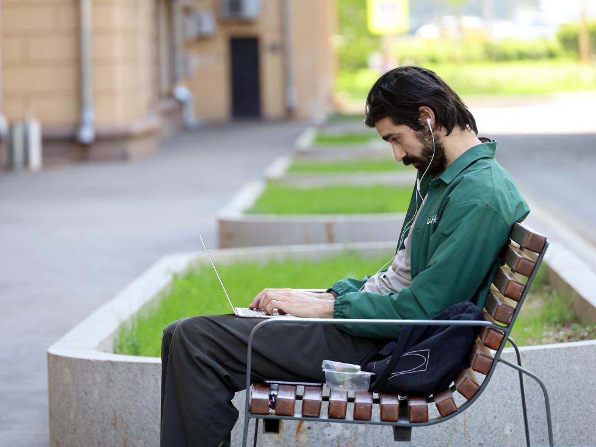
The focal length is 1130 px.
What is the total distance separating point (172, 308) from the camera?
19.4 ft

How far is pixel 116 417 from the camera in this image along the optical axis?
437 cm

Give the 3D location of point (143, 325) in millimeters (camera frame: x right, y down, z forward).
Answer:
(-731, 483, 5337)

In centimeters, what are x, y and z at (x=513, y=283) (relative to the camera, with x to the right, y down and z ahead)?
(65, 18, 344)

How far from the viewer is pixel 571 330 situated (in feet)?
18.1

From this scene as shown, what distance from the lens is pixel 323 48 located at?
39010 millimetres

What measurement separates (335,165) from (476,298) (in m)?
13.3

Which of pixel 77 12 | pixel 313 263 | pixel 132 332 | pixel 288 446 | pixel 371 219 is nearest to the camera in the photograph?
pixel 288 446

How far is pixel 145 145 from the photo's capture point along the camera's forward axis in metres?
22.7

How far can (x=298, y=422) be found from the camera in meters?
4.21

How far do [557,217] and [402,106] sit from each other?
30.9ft

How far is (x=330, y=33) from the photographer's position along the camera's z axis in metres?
43.9

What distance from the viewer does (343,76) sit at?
64.3 meters

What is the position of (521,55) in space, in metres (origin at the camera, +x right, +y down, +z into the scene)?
(12.60, -9.48, 63.87)

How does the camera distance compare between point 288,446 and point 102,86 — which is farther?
point 102,86

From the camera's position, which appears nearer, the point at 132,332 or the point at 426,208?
the point at 426,208

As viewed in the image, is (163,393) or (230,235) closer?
(163,393)

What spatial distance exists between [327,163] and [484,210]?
47.4ft

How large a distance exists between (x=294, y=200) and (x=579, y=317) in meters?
5.79

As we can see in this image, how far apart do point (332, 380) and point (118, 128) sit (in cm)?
1754

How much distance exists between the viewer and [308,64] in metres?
36.0

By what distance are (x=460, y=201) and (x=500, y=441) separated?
123cm

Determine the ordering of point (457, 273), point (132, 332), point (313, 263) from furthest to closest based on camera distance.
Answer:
point (313, 263)
point (132, 332)
point (457, 273)
